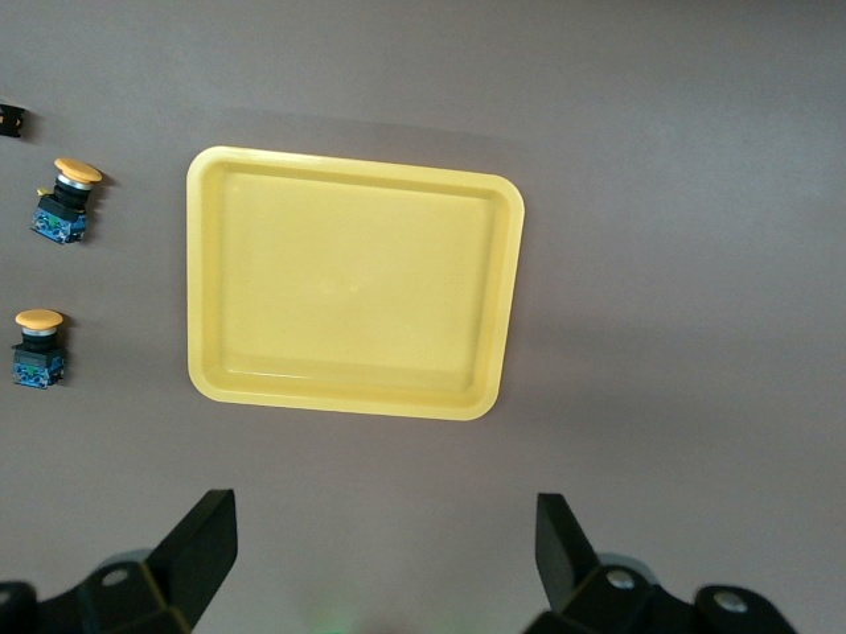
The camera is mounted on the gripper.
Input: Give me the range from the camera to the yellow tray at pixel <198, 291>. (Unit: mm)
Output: About 525 mm.
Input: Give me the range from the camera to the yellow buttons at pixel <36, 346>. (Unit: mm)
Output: About 528 mm.
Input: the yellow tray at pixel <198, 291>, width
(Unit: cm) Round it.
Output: About 33 cm.
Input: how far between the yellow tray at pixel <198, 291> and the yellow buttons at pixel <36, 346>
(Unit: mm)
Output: About 182 mm.
